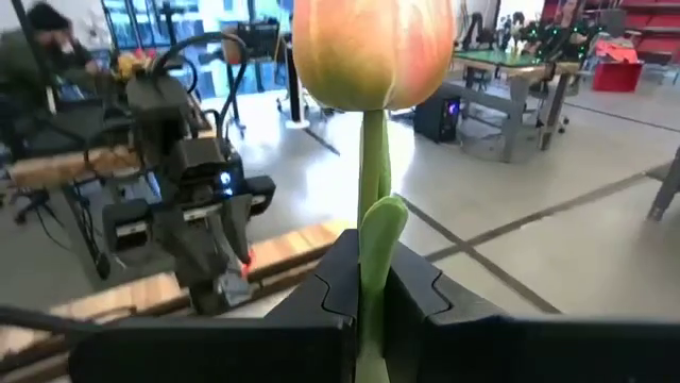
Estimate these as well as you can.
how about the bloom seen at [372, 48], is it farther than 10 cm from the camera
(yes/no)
no

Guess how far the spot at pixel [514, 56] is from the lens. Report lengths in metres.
2.988 m from the camera.

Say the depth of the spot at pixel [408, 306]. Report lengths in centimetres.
It's 6.8 cm away.

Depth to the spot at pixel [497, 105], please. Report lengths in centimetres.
It's roughly 300.2 cm from the lens.

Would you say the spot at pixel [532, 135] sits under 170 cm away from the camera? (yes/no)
no

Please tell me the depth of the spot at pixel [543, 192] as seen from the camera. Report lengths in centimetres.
260.8 cm.

